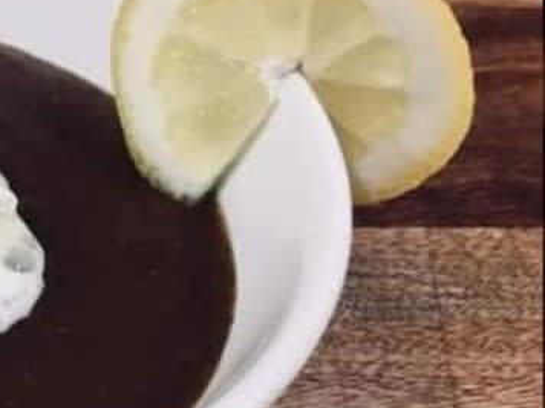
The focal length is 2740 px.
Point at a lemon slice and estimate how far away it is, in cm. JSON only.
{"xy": [276, 32], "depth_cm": 41.2}
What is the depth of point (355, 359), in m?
0.440
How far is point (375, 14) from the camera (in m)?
0.406
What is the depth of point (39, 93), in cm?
43.6
